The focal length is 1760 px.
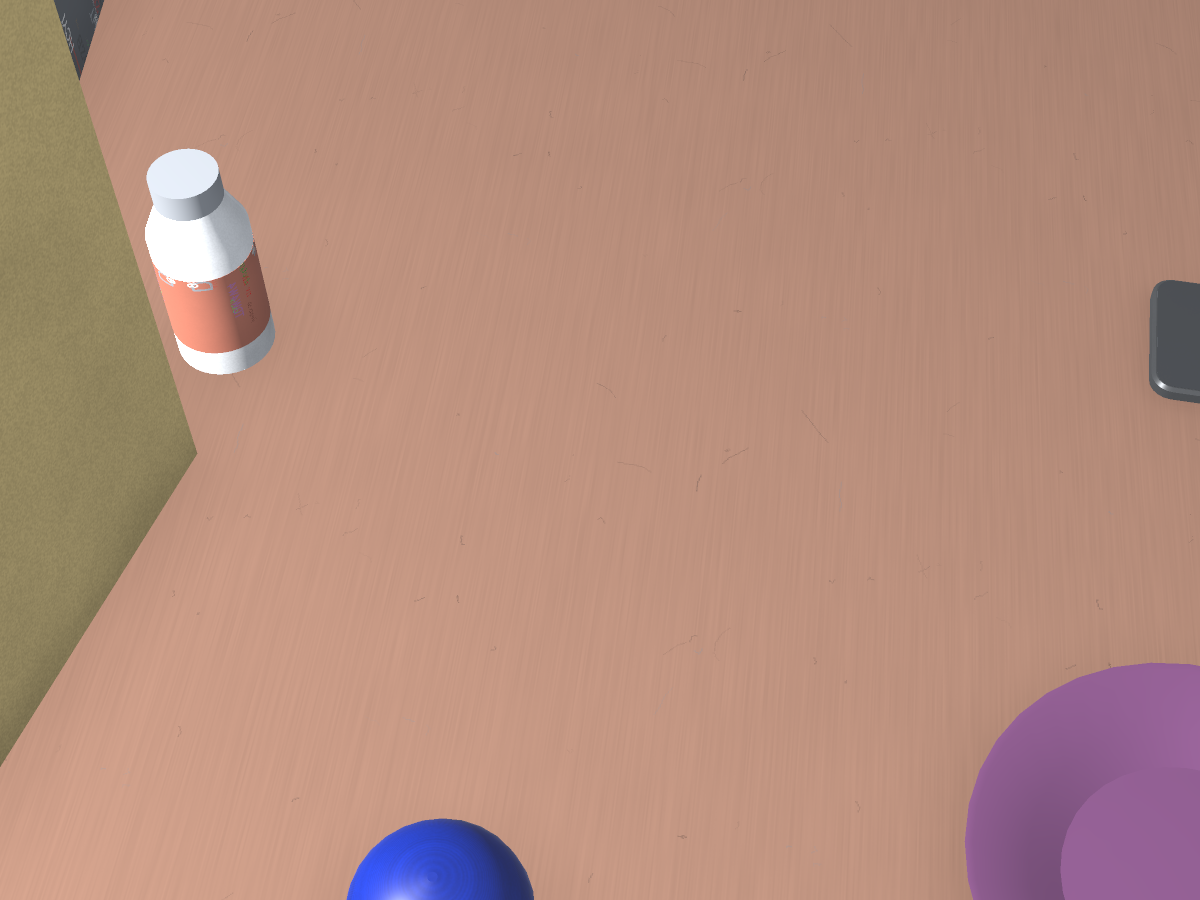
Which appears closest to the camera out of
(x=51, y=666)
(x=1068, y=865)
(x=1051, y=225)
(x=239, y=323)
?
(x=1068, y=865)

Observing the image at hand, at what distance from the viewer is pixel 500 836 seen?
66.9 cm

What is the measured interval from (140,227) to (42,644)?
0.827 feet

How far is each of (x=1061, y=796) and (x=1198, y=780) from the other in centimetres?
5.5

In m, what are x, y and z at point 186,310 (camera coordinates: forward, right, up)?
(0.774, -0.182, 0.061)

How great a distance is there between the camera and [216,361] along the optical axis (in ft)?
2.624

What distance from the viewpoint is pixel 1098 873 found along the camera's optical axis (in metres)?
0.654

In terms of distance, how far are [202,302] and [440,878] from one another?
299mm

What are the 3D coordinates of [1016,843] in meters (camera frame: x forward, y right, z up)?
(0.653, 0.154, -0.146)

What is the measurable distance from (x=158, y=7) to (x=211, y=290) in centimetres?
27.6

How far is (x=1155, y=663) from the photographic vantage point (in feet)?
2.265

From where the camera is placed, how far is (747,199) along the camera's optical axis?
87.2 centimetres

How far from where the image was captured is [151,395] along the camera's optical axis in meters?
0.723

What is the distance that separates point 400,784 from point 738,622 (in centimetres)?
15.3

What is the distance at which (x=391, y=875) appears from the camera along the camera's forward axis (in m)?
0.592

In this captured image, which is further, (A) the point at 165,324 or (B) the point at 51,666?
(A) the point at 165,324

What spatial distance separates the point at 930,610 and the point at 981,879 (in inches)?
4.99

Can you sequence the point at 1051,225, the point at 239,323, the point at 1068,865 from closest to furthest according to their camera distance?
the point at 1068,865 → the point at 239,323 → the point at 1051,225

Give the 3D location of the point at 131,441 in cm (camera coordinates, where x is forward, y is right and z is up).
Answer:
(71.8, -19.1, 0.3)

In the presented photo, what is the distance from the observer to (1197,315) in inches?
32.01

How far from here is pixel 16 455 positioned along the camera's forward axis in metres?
0.636

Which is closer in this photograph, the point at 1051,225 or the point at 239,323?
the point at 239,323

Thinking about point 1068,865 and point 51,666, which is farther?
point 51,666
